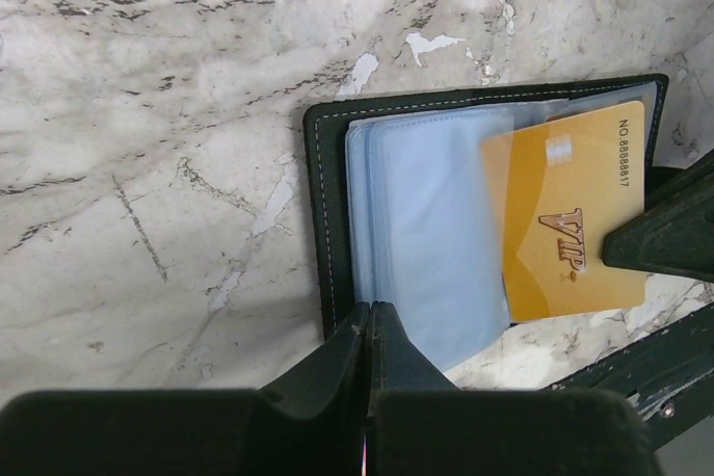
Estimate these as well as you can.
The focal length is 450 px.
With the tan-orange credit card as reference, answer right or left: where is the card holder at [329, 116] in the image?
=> left
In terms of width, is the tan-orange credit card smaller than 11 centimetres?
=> yep
